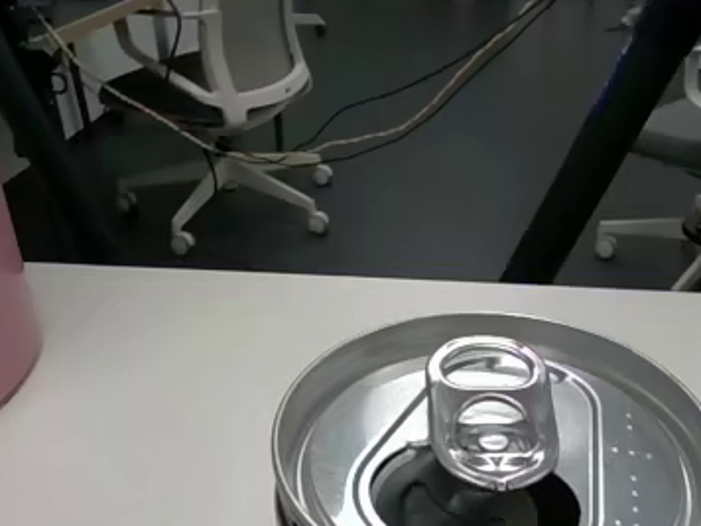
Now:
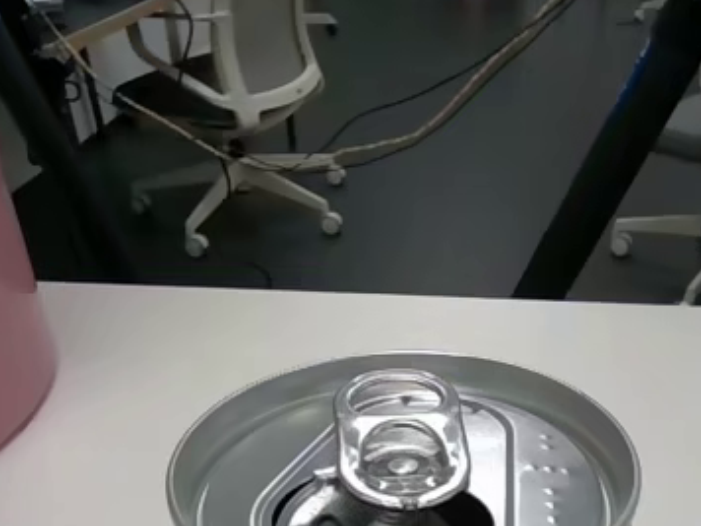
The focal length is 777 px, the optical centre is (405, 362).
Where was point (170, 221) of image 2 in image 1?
[156, 218]
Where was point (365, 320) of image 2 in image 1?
[347, 301]
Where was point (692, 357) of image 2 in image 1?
[665, 339]
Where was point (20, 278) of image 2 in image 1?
[9, 259]
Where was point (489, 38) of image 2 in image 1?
[477, 41]
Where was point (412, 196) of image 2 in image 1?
[399, 196]
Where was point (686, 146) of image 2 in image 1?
[668, 149]
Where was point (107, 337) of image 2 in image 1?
[92, 316]
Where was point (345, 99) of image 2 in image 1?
[333, 99]
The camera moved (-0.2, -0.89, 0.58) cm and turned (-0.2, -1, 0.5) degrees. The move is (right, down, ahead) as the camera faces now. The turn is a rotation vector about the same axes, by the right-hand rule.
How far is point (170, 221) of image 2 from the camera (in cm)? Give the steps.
In image 1: (156, 218)
Lens distortion: small
Corrected for the turn = (156, 218) rotated by (0.2, 1, -0.5) degrees = (169, 218)
Shift in y = 218 - 221 = -3 px, too small to triangulate
Depth ≈ 244.5 cm
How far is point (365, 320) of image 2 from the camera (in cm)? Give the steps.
In image 1: (347, 301)
Lens distortion: small
Corrected for the turn = (347, 301) rotated by (0.2, 1, -0.5) degrees = (360, 299)
Shift in y = 299 - 320 = -21 px
Pixels from centre = 299 - 362 = -63 px
Depth = (focal length · move down - pixels from centre · move ahead) / shift = (777 · (-0.89) - (-63) · 0.58) / (-21) = (-691.53 - (-36.54)) / (-21) = -654.99 / (-21) = 31.2 cm
